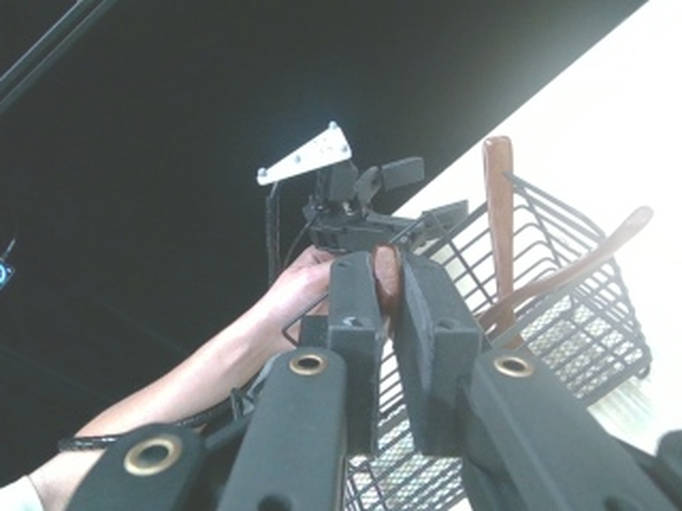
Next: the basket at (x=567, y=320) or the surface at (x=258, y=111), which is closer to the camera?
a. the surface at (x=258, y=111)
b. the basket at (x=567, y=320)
b
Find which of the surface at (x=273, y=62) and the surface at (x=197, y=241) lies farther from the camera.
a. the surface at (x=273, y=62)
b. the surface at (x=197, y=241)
b
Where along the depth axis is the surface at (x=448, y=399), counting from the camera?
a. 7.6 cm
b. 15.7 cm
a
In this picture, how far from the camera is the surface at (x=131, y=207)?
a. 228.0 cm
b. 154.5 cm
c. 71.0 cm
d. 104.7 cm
d
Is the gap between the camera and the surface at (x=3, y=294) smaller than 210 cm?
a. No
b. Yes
b
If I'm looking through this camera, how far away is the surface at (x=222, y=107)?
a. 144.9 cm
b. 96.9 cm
b
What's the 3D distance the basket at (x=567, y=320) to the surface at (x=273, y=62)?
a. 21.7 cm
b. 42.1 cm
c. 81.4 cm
c
